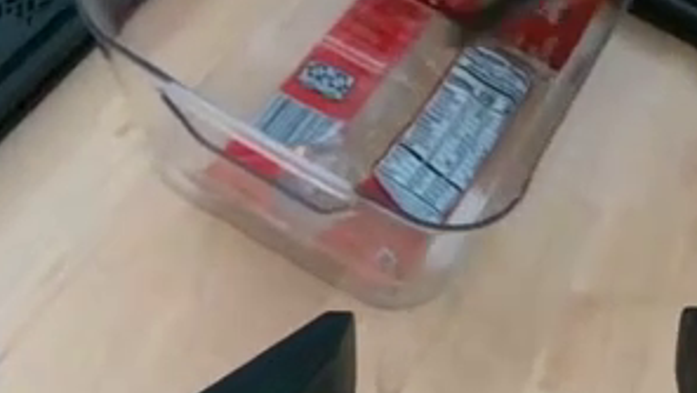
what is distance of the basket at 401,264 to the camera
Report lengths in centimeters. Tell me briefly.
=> That's 32.8 centimeters.
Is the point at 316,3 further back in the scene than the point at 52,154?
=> Yes
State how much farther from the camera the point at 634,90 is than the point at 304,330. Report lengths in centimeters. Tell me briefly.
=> Approximately 30.2 centimeters.
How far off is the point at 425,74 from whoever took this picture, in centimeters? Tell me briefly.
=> Close to 37.6 centimeters.
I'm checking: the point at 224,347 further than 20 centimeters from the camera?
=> Yes
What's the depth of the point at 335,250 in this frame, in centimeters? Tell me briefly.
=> Estimated at 32.5 centimeters.
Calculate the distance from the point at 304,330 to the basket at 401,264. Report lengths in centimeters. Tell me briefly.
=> I'd say 23.2 centimeters.
